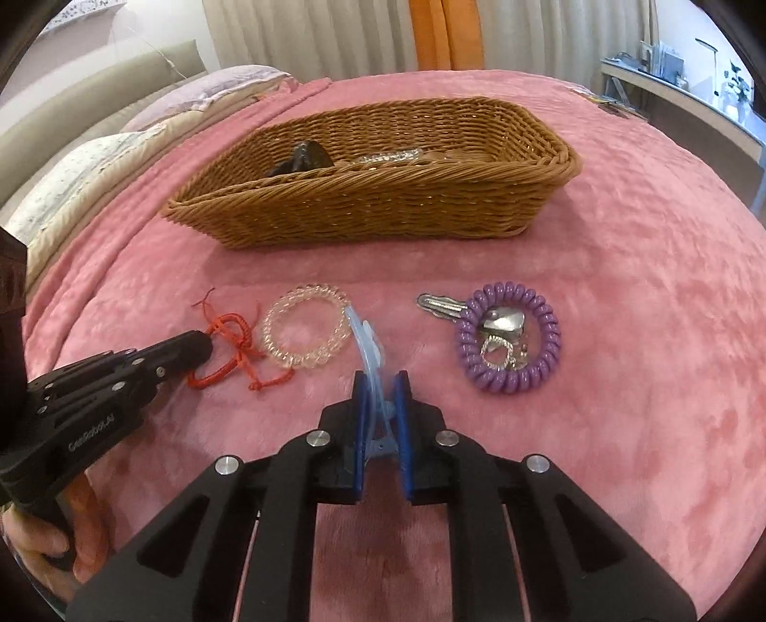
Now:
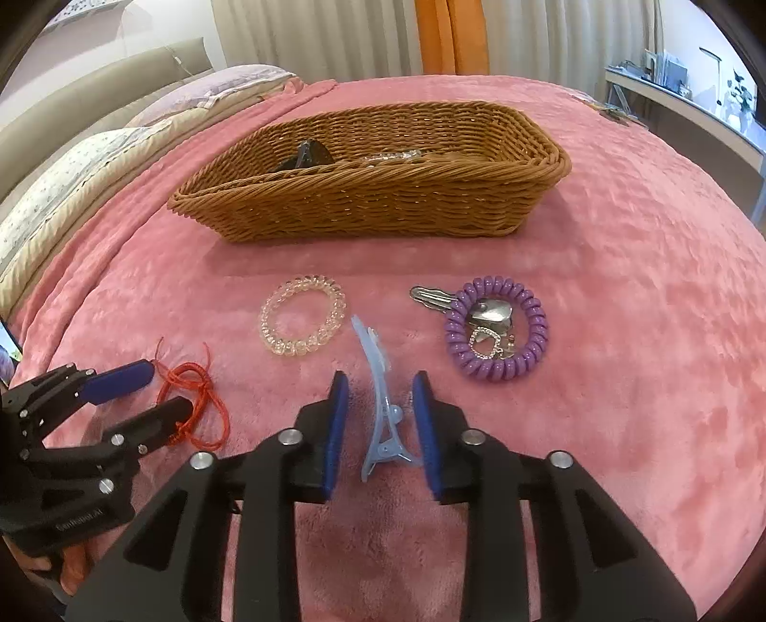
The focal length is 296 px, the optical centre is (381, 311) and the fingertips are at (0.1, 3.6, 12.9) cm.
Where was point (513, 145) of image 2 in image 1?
[518, 142]
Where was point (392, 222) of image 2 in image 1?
[395, 225]
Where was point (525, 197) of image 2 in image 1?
[534, 198]
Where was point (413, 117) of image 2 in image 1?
[413, 114]
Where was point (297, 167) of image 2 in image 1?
[294, 170]
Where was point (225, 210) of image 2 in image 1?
[221, 217]
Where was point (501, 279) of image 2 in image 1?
[512, 285]
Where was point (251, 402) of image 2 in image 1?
[255, 422]
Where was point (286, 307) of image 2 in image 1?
[289, 319]
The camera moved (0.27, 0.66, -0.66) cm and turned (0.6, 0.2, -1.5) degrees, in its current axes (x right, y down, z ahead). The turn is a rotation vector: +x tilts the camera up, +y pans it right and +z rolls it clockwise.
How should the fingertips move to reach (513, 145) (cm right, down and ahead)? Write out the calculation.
Same point in image 1: (518, 142)
Lens distortion: too large to triangulate
Estimated depth ~ 19.5 cm
Right of the camera ~ 10.7 cm
Down from the camera ~ -13.4 cm
From the fingertips = (right, down, depth) - fingertips = (10.7, -13.4, 19.5) - (0.1, 3.6, 12.9) = (10.6, -17.0, 6.6) cm
Would closing now pinch that exact spot? no
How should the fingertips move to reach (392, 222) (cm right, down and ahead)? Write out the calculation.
Same point in image 1: (395, 225)
Lens distortion: small
Without the rotation = (395, 225) rotated by (-0.6, -0.2, 1.5) degrees = (396, 229)
Shift in y = 229 - 222 = 7 px, too small to triangulate
Estimated depth ~ 18.3 cm
Right of the camera ~ 0.7 cm
Down from the camera ~ -5.7 cm
From the fingertips = (right, down, depth) - fingertips = (0.7, -5.7, 18.3) - (0.1, 3.6, 12.9) = (0.6, -9.3, 5.4) cm
Would closing now pinch that exact spot? no
